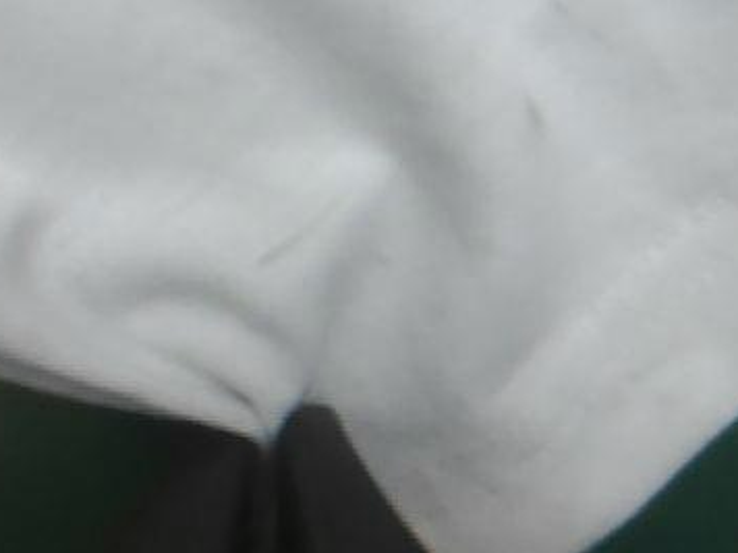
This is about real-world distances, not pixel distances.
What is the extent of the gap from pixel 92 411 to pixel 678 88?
2.76 inches

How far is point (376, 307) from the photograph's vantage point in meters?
0.109

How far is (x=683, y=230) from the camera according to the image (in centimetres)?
11.7

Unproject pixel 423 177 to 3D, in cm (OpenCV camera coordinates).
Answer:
(0.6, -1.0, 10.6)

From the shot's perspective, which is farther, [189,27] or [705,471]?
[705,471]

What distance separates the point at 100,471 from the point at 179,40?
0.046m

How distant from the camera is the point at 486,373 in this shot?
0.373ft

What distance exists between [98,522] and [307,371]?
0.028 m

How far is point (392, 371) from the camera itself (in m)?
0.112

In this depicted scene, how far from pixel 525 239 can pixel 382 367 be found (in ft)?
0.067

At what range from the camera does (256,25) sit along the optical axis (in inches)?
3.80

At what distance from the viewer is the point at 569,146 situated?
10.9 centimetres

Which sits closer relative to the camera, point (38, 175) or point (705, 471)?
point (38, 175)

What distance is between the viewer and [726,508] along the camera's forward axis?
130mm

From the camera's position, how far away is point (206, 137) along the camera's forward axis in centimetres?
9.9

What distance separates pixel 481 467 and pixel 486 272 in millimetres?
23

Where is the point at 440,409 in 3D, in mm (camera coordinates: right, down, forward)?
(8, 14, 114)

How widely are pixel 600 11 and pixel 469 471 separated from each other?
51 millimetres

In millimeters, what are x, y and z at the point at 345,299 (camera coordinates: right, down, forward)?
(-3, 2, 108)

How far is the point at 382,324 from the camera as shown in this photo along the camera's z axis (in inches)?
4.33
